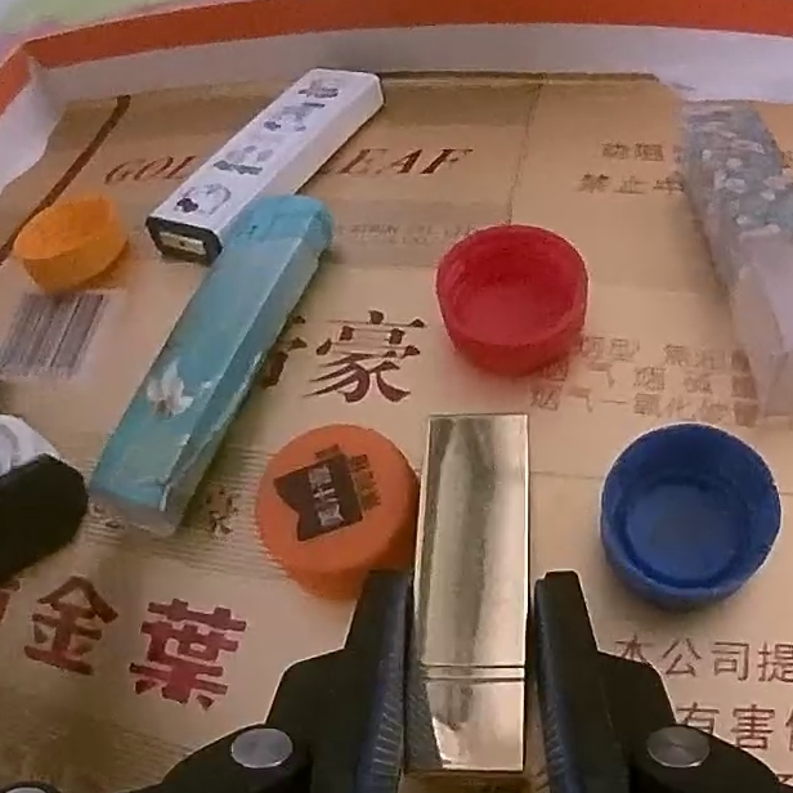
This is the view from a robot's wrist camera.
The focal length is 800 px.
(1) what's the real distance the orange printed cap at pixel [339, 500] to the gold box at pixel [474, 538]
A. 14 mm B. 26 mm
Solution: B
(2) Work out how far the blue cap at pixel [693, 506] is from the camera's viewpoint.
A. 35 mm B. 68 mm C. 18 mm D. 132 mm
Solution: D
(3) Which sits in front relative to the camera, the orange printed cap at pixel [339, 500] or the red cap at pixel [513, 296]?
A. the red cap B. the orange printed cap
Solution: B
